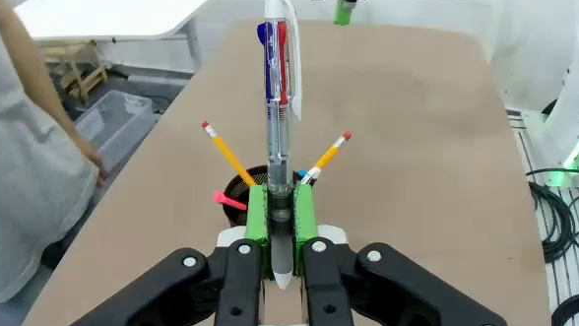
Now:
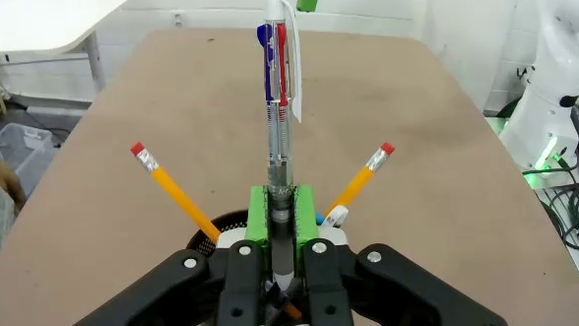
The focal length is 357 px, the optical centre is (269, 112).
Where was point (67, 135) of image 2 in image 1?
[166, 104]
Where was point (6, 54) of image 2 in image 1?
[112, 38]
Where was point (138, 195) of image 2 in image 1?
[216, 154]
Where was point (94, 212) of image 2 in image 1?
[184, 164]
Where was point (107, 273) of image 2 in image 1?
[188, 204]
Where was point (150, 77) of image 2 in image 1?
[234, 64]
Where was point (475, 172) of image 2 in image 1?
[478, 162]
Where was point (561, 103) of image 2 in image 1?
out of view
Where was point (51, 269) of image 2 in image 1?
[150, 201]
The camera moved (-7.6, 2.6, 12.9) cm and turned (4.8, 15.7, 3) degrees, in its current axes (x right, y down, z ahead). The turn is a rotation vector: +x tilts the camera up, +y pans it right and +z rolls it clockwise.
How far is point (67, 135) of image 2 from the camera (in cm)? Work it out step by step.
Match in image 1: (166, 104)
Lens distortion: too large to triangulate
Depth ≈ 180.9 cm
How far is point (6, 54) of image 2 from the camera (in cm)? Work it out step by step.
Match in image 1: (112, 38)
Lens distortion: too large to triangulate
Depth ≈ 66.4 cm
